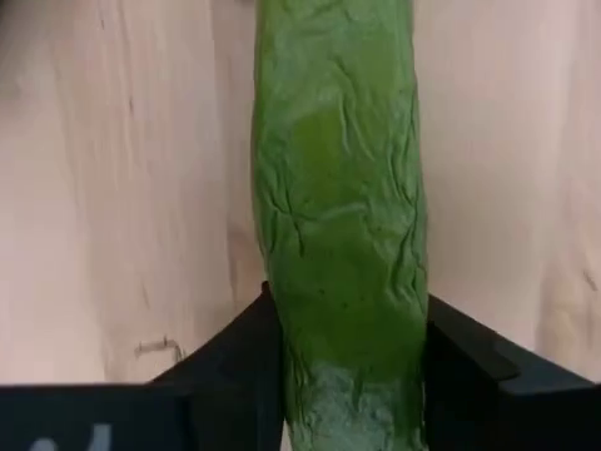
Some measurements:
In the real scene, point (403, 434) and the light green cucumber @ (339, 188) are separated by 5.2cm, point to point.
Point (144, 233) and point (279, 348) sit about 6.5cm from each other.
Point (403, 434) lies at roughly 8.3cm from the camera.
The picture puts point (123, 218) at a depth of 12.2cm.
